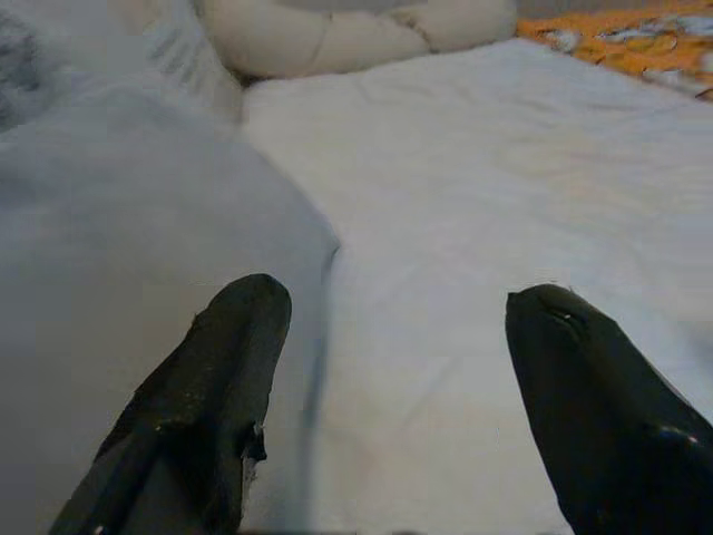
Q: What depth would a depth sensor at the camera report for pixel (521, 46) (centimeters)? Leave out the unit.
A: 103.3
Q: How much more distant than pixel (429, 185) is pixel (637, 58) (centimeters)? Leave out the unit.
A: 28.5
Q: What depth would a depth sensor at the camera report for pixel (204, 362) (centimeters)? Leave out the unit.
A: 6.8
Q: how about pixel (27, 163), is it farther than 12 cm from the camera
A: yep
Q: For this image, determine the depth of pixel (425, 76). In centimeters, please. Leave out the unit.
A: 92.7
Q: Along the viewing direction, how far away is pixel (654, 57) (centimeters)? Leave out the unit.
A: 85.6
